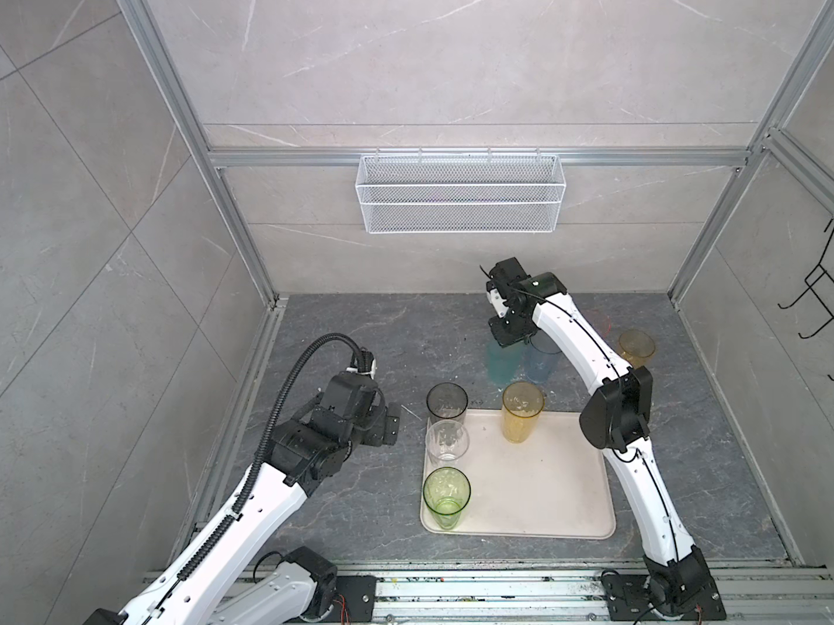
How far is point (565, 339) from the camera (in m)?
0.698
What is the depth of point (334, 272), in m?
1.207
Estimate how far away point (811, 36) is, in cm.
77.7
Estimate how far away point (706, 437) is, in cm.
96.1
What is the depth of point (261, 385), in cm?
104.1
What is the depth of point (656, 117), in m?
0.898
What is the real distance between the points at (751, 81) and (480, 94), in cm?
54.0
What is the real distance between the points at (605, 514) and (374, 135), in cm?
91.7
